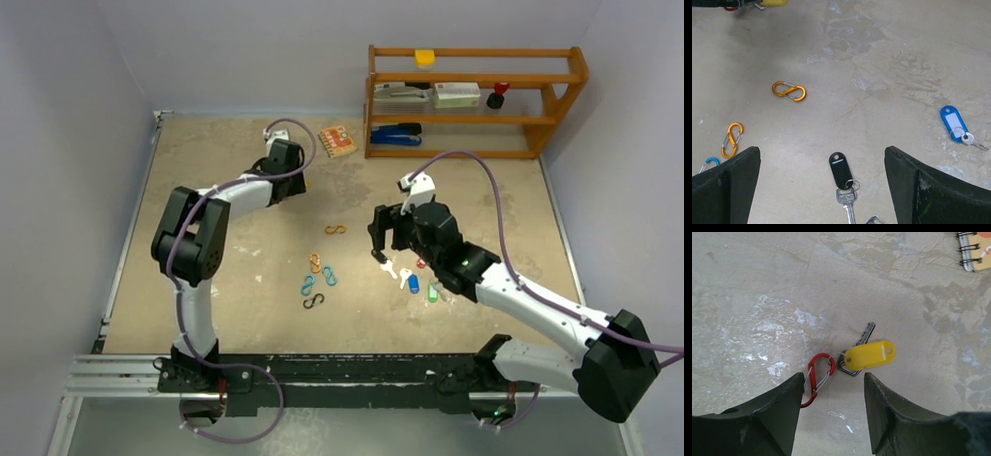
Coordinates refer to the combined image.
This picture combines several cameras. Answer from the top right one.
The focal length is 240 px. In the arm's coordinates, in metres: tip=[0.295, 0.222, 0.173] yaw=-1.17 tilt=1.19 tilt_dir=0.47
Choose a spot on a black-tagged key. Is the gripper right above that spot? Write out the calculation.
Black-tagged key: pixel (840, 167)
Spot straight below the gripper: (846, 173)
Error right in the picture ~ -0.008 m
Error up in the picture ~ 0.008 m
Picture right, in the arm's axes = (cos(yaw), sin(yaw)) = (cos(-1.17), sin(-1.17)) = (0.390, -0.921)
Picture up, in the arm's axes = (-sin(yaw), cos(yaw)) = (0.921, 0.390)
Move = error right * picture right + error up * picture up = -0.008 * (0.390, -0.921) + 0.008 * (0.921, 0.390) = (0.004, 0.010) m
Goal = tip + move = (0.295, 0.222) + (0.004, 0.010) = (0.299, 0.232) m
Length of the move = sqrt(0.004**2 + 0.010**2) = 0.011 m
Lined up (within 0.02 m)? 0.011 < 0.02, so yes
